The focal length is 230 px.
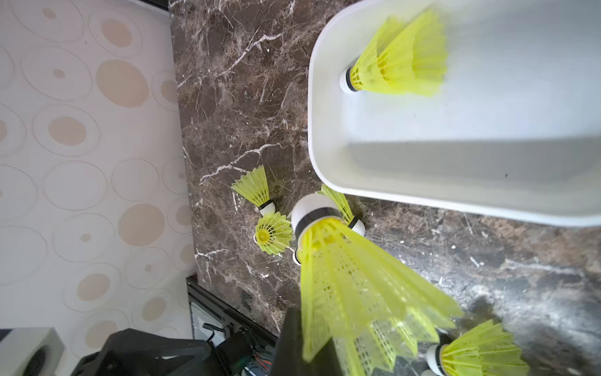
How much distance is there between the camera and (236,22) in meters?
0.419

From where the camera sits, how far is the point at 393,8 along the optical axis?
0.611 ft

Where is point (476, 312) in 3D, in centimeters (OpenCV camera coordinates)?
(17.7, 11.6, 23.0)

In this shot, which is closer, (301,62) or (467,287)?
(467,287)

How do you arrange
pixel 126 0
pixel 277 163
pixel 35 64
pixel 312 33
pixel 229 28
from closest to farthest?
1. pixel 312 33
2. pixel 277 163
3. pixel 229 28
4. pixel 35 64
5. pixel 126 0

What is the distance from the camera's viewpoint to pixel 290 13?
33.7 cm

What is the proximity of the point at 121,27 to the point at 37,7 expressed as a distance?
0.136m

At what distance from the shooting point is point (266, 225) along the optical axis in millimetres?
381

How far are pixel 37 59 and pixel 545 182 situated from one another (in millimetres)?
826

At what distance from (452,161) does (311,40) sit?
0.766 ft

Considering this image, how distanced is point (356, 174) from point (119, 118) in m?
0.612

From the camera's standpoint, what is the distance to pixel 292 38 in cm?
34.1

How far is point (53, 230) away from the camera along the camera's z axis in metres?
0.506

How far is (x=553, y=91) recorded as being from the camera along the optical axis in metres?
0.175

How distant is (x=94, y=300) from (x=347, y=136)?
2.244 feet

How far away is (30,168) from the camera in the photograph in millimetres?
478

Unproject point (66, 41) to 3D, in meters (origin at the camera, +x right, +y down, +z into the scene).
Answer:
(-0.506, -0.296, 0.508)

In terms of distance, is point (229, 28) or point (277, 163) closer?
point (277, 163)

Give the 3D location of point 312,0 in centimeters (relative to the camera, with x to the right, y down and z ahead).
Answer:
(1.7, -23.7, 31.1)

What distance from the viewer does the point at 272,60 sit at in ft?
1.220

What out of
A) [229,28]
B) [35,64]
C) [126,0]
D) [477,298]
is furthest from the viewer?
[126,0]

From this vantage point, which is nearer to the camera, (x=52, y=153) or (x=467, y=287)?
(x=467, y=287)

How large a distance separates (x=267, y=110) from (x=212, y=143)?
7.61 inches
